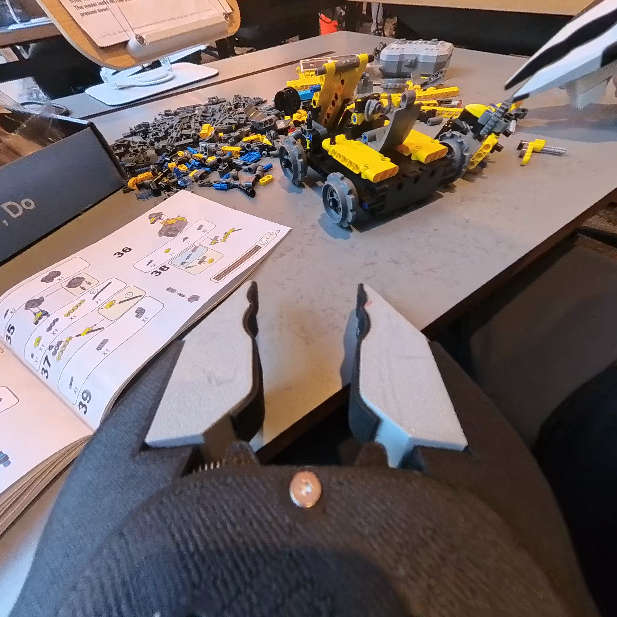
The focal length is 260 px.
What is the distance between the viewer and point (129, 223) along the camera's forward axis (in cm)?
22.4

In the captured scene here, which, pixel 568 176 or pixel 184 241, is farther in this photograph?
pixel 568 176

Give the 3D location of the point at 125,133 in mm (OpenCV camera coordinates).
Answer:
(-257, -245, 363)

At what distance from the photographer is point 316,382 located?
140mm

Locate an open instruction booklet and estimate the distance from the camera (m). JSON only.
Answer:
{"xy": [110, 300], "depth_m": 0.168}

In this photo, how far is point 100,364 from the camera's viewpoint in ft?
0.458

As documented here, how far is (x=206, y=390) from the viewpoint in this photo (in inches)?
2.91

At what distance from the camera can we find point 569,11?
37.9 centimetres

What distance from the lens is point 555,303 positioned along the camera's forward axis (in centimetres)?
26.2

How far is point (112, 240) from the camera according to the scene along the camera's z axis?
211 mm

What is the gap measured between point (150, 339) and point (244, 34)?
8.947ft

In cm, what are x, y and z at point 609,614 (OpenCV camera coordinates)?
(13.8, 14.0, 11.8)

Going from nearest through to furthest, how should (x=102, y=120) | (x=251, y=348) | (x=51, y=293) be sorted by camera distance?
(x=251, y=348) < (x=51, y=293) < (x=102, y=120)

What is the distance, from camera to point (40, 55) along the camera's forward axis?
1163mm

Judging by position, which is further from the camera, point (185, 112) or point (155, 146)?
point (185, 112)

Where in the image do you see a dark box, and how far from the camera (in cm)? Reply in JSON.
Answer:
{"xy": [50, 180], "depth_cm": 22.3}

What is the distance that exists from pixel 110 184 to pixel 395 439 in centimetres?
34.4

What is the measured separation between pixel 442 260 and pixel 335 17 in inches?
110.92

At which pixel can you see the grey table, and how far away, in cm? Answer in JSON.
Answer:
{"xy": [417, 267], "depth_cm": 18.3}

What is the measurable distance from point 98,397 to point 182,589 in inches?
5.04
